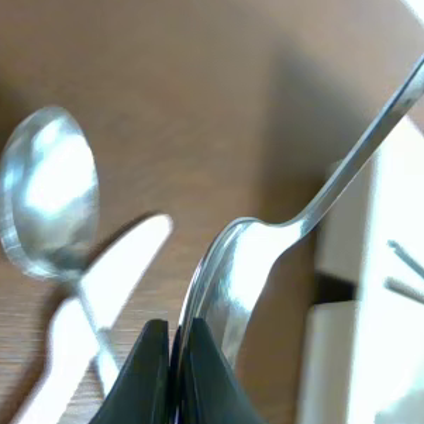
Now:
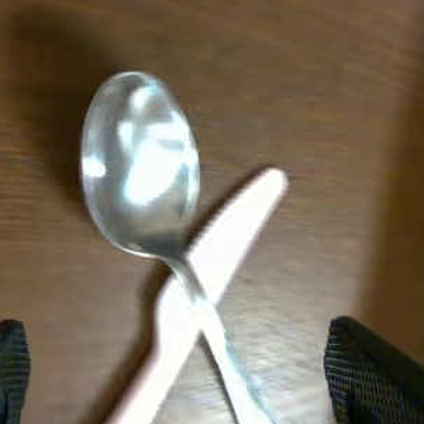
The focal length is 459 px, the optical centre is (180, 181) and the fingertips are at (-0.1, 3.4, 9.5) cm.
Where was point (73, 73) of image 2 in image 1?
out of view
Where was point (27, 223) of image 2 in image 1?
out of view
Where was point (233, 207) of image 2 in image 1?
[125, 242]
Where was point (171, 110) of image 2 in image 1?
[80, 137]
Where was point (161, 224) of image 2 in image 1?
[63, 241]
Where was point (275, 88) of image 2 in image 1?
[160, 152]
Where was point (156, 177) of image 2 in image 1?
[64, 190]
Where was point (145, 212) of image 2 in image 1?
[51, 225]
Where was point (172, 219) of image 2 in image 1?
[74, 237]
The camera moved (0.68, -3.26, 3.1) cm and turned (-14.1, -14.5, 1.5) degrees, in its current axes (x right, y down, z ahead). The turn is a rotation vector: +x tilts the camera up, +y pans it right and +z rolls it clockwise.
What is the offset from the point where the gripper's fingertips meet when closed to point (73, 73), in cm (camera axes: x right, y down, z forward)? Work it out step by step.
Match in image 1: out of view, so can't triangulate
Depth by eye ~ 14.1 cm
Right of the camera = (x - centre x) * depth / focal length = (73 - 180) * 14.1 / 459 = -3.3 cm
Down from the camera = (y - centre y) * depth / focal length = (73 - 181) * 14.1 / 459 = -3.3 cm
Offset = (right, down, depth) - fingertips = (-3.3, -3.3, 14.1) - (-0.1, 3.4, 9.5) = (-3.2, -6.7, 4.6) cm
Is that point where the fingertips would close? no
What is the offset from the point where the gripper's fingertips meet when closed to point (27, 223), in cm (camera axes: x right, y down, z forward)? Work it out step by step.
Match in image 1: out of view, so can't triangulate
Depth by eye ~ 13.9 cm
Right of the camera = (x - centre x) * depth / focal length = (27 - 180) * 13.9 / 459 = -4.6 cm
Down from the camera = (y - centre y) * depth / focal length = (223 - 181) * 13.9 / 459 = 1.3 cm
Offset = (right, down, depth) - fingertips = (-4.6, 1.3, 13.9) - (-0.1, 3.4, 9.5) = (-4.5, -2.1, 4.4) cm
Is that point where the fingertips would close? no
